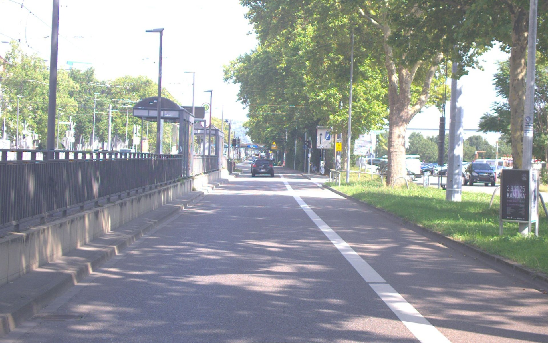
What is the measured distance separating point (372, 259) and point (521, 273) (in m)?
2.63

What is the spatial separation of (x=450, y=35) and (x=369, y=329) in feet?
66.9

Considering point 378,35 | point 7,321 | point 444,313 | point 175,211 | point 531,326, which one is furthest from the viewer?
point 378,35

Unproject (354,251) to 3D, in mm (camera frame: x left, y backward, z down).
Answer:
(-1314, -15644, 1332)

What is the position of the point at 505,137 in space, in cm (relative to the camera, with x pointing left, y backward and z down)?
(-1885, -7899, -249)

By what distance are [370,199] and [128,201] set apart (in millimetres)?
14183

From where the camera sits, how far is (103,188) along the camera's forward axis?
55.0ft

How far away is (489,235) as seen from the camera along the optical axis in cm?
1687

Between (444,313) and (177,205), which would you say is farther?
(177,205)

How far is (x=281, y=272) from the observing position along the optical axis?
12.8m

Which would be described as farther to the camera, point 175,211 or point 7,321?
point 175,211

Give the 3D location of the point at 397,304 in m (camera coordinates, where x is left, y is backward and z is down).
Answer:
(-1.30, -10.18, 1.41)

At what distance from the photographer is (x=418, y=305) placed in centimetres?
1028

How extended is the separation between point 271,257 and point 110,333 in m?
6.39

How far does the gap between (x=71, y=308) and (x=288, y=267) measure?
431 cm

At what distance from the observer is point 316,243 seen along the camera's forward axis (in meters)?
17.1

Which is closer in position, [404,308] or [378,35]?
[404,308]

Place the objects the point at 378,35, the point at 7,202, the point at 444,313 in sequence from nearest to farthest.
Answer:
the point at 444,313 → the point at 7,202 → the point at 378,35

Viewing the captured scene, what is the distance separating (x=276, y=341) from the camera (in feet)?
26.9

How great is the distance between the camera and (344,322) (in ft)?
30.0

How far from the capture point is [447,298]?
10.6 metres

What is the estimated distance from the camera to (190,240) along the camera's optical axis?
57.2 feet

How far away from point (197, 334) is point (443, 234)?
35.1 ft
